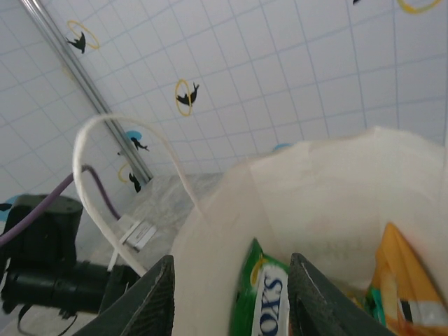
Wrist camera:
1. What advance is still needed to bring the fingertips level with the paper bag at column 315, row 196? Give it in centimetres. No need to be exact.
16 cm.
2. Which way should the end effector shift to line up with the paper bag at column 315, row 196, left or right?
Right.
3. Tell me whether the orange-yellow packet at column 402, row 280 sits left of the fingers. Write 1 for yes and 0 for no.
0
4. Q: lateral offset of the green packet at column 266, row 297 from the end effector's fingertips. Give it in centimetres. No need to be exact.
Right: 3 cm.
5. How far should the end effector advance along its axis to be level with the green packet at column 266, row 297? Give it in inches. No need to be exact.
4 in.
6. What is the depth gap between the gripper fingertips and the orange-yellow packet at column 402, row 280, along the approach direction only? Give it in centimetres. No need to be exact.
9 cm.
